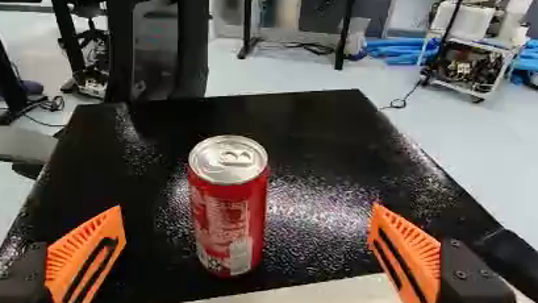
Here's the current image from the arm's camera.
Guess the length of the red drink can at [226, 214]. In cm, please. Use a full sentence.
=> The object referred to as the red drink can at [226, 214] is roughly 11.6 centimeters long.
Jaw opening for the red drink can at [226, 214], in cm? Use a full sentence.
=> Width-wise, the red drink can at [226, 214] comes in at 5.6 centimeters.
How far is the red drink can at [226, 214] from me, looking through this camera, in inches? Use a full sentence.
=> Measured from the camera, the red drink can at [226, 214] is 8.7 inches away.
